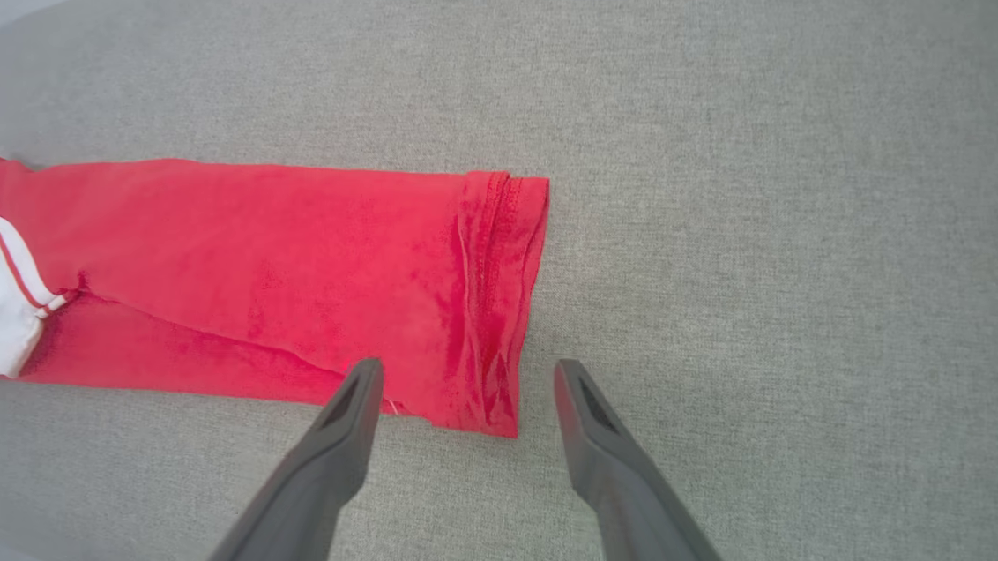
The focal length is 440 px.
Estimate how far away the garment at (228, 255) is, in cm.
24.4
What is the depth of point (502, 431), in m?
0.19
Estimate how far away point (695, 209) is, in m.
0.20
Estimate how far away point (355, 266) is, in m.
0.20
